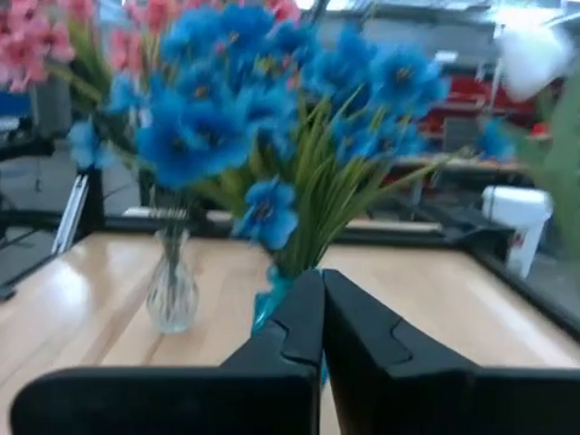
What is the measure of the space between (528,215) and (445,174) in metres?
0.967

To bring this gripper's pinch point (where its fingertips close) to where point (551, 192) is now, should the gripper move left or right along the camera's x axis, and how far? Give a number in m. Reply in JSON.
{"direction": "right", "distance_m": 0.136}

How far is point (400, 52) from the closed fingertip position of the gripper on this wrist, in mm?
158

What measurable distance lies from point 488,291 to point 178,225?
1.548 feet

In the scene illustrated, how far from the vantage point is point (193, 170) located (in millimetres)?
168

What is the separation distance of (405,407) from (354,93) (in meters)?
0.193

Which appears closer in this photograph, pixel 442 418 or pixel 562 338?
pixel 442 418

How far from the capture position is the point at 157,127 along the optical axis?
6.37 inches

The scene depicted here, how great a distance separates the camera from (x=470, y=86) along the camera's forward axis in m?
4.189

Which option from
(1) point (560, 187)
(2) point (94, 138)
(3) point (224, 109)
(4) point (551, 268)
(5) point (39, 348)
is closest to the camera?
(3) point (224, 109)

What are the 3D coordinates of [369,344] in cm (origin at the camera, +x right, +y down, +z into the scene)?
(1.3, 2.2, 6.6)

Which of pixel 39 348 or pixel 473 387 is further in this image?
pixel 39 348

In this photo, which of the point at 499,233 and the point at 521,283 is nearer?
the point at 521,283

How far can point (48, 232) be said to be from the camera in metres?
0.745

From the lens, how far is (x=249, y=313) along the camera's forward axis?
494 mm

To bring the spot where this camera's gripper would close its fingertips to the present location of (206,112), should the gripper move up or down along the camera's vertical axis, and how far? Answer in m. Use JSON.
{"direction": "up", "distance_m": 0.064}

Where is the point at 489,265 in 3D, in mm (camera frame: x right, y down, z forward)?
(346, 83, 676)

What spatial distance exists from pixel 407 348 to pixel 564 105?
21.3 cm

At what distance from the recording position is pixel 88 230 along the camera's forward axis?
0.729m

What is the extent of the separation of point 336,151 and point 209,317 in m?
0.319

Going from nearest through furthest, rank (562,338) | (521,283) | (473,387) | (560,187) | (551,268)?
(473,387)
(560,187)
(562,338)
(521,283)
(551,268)

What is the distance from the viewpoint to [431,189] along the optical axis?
11.926ft

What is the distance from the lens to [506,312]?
53.7 cm

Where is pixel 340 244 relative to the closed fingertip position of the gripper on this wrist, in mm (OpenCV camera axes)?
(89, 34, 656)

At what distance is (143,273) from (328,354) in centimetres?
54.5

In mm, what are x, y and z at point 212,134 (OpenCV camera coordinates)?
(-34, -36, 168)

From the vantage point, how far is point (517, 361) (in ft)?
1.410
